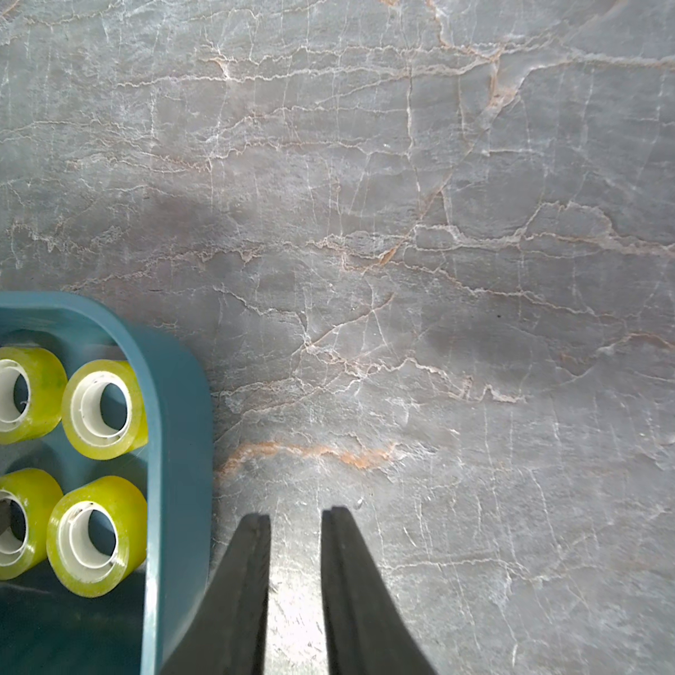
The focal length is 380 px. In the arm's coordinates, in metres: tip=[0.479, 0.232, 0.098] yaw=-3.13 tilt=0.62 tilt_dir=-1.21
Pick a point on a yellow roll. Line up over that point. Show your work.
Yellow roll: pixel (103, 441)
Spot straight below the gripper: (339, 466)
Error right in the image ≈ -0.116 m
Error up in the image ≈ 0.008 m
Image right, in the arm's axes = (cos(yaw), sin(yaw)) = (cos(-3.13), sin(-3.13)) = (-1.000, -0.012)
Image up, in the arm's axes = (-sin(yaw), cos(yaw)) = (0.012, -1.000)
Move = error right × image right + error up × image up = -0.116 × (-1.000, -0.012) + 0.008 × (0.012, -1.000) = (0.116, -0.007) m
Goal = tip + move = (0.479, 0.232) + (0.116, -0.007) = (0.595, 0.225) m
Distance to move = √(0.116² + (-0.007)²) = 0.116 m
Lined up before moving (within 0.02 m)? 0.116 ≥ 0.02, so no
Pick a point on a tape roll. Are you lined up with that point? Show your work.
Tape roll: pixel (88, 570)
Spot straight below the gripper: (339, 466)
Error right in the image ≈ -0.124 m
Error up in the image ≈ -0.051 m
Image right, in the arm's axes = (cos(yaw), sin(yaw)) = (cos(-3.13), sin(-3.13)) = (-1.000, -0.012)
Image up, in the arm's axes = (-sin(yaw), cos(yaw)) = (0.012, -1.000)
Move = error right × image right + error up × image up = -0.124 × (-1.000, -0.012) + (-0.051) × (0.012, -1.000) = (0.123, 0.052) m
Goal = tip + move = (0.479, 0.232) + (0.123, 0.052) = (0.602, 0.284) m
Distance to move = √(0.123² + 0.052²) = 0.134 m
Lined up (within 0.02 m)? 0.134 ≥ 0.02, so no
